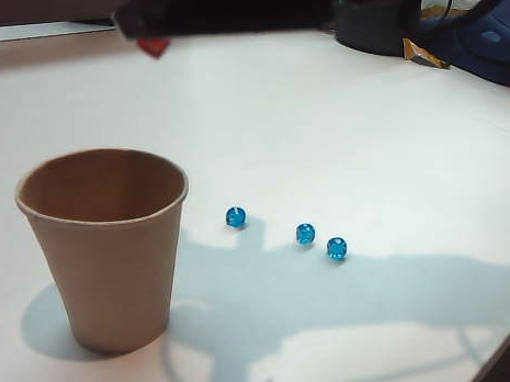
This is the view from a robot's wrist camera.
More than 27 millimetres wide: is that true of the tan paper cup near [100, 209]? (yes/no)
yes
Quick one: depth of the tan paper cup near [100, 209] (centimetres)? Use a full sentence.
The distance between the lens and the tan paper cup near [100, 209] is 28 centimetres.
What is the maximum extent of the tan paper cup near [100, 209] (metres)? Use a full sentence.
Lengthwise, the tan paper cup near [100, 209] comes in at around 0.11 metres.
